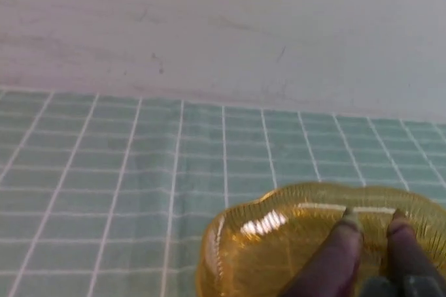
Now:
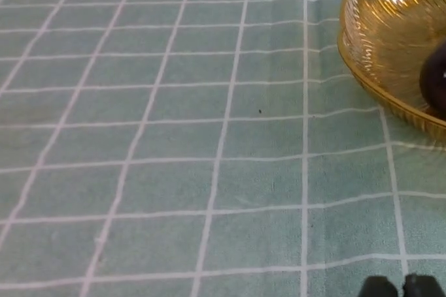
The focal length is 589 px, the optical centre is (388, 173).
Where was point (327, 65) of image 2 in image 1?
[185, 288]
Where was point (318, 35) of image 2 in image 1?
[179, 254]
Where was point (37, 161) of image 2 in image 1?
out of view
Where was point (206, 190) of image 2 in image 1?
out of view
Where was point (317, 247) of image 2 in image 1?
out of view
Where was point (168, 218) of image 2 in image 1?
out of view
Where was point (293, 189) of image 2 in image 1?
out of view
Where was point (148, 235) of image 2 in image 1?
out of view
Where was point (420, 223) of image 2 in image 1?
out of view
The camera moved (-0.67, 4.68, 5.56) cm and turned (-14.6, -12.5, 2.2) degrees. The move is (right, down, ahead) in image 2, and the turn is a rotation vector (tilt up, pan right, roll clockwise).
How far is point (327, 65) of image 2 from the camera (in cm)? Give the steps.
Same point in image 1: (185, 288)
Lens distortion: small
Without the rotation = (185, 288) rotated by (14.6, 12.5, -2.2) degrees = (325, 139)
Parallax in y = 139 − 65 = 74 px
Pixels from centre = 139 − 173 = -34 px
Depth = (focal length × move down − pixels from centre × move ahead) / parallax = (589 × 4.68 − (-34) × 5.56) / 74 = (2756.52 − (-189.04)) / 74 = 2945.56 / 74 = 39.8 cm
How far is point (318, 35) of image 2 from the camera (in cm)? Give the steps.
Same point in image 1: (179, 254)
Lens distortion: small
Without the rotation = (179, 254) rotated by (14.6, 12.5, -2.2) degrees = (317, 107)
Parallax in y = 107 − 35 = 72 px
Pixels from centre = 107 − 173 = -66 px
Depth = (focal length × move down − pixels from centre × move ahead) / parallax = (589 × 4.68 − (-66) × 5.56) / 72 = (2756.52 − (-366.96)) / 72 = 3123.48 / 72 = 43.4 cm
